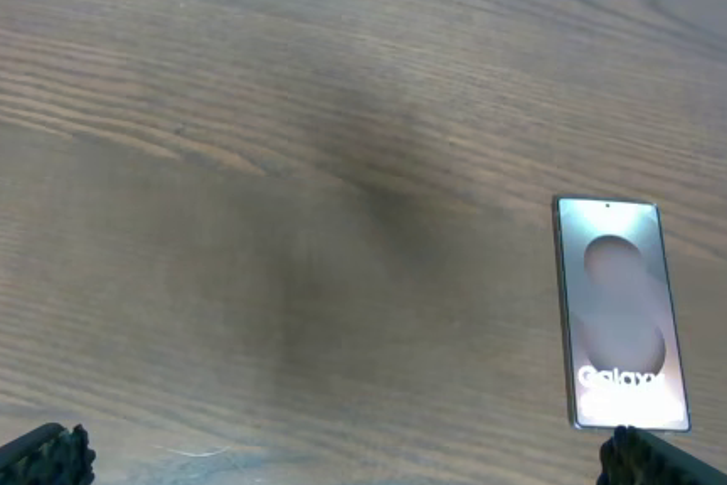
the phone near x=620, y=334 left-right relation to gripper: Right
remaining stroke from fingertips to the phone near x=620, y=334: 24.5 centimeters
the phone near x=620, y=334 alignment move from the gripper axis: Right by 18.9 centimeters, down by 13.5 centimeters
